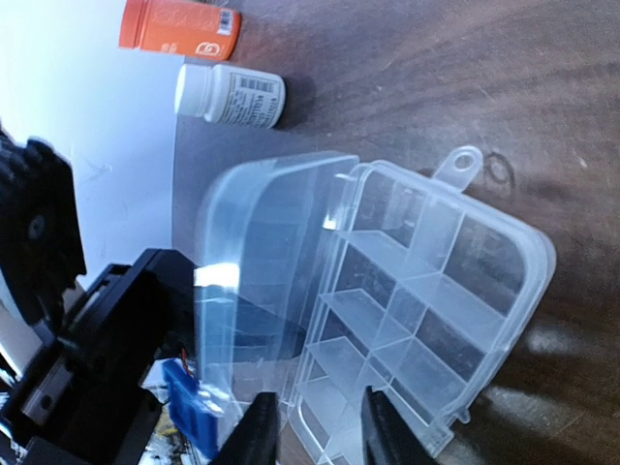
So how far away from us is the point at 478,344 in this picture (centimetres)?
8.1 cm

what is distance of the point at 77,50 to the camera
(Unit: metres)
0.465 m

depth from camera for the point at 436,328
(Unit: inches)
3.7 in

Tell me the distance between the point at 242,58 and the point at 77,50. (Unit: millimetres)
512 mm

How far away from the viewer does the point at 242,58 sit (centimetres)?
24.4 cm

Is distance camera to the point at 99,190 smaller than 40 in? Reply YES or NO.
YES

